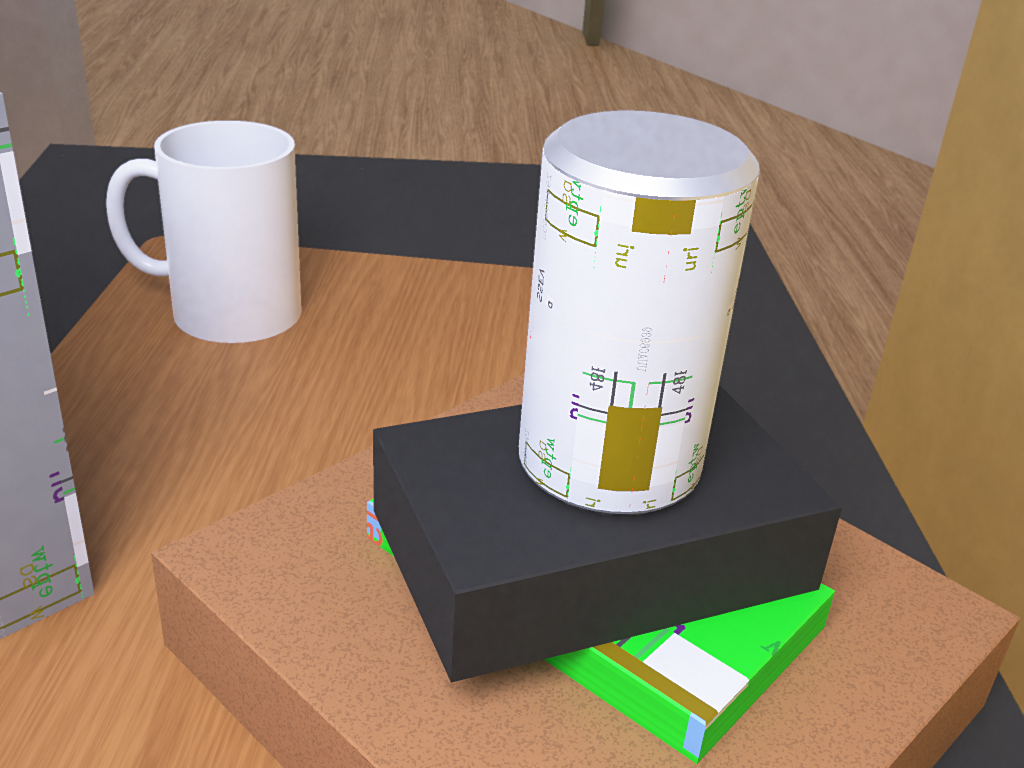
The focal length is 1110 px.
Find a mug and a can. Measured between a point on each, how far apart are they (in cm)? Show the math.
Mug: at (222, 228), depth ~ 63.6 cm
Can: at (631, 306), depth ~ 33.2 cm
Offset in the image plane ~ 21.2 cm
Depth offset = 63.6 - 33.2 = 30.4 cm
Straight-line distance = sqrt(offset in the image plane**2 + depth offset**2) = sqrt(21.2**2 + 30.4**2) = 37.1 cm
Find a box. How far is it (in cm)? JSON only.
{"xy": [577, 566], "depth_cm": 35.7}
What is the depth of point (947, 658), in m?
0.42
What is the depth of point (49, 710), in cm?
43.4
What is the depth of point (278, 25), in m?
3.55
